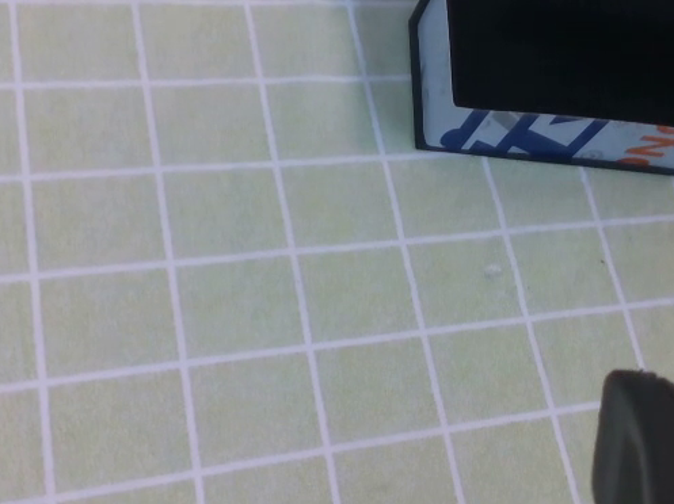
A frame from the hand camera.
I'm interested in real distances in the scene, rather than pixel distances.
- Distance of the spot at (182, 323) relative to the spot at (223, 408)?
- 3.6 cm.
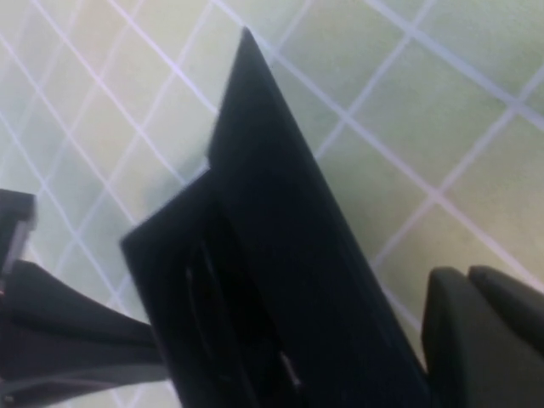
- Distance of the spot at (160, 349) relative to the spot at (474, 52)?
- 18.1 cm.
